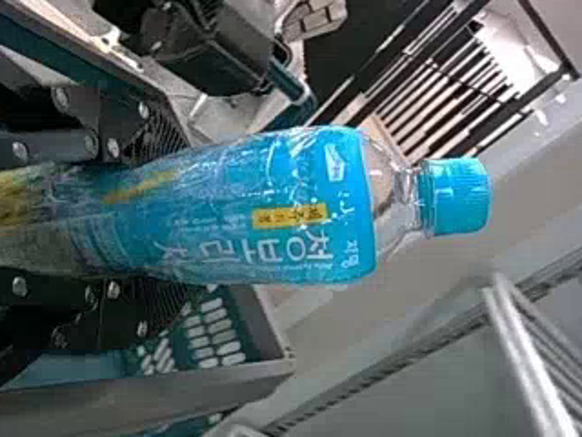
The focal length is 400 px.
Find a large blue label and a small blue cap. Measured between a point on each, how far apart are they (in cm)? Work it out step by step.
Large blue label: at (248, 212), depth: about 10.8 cm
Small blue cap: at (453, 181), depth: about 11.4 cm
Offset in the image plane: about 5.9 cm
Depth offset = 11.4 - 10.8 = 0.6 cm
Distance = sqrt(offset in the image plane^2 + depth offset^2) = sqrt(5.9^2 + 0.6^2) = 5.9 cm
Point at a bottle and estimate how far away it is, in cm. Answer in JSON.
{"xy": [282, 206], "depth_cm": 10.4}
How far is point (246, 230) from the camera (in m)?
0.110
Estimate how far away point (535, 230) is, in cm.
25.3
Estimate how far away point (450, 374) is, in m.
0.338
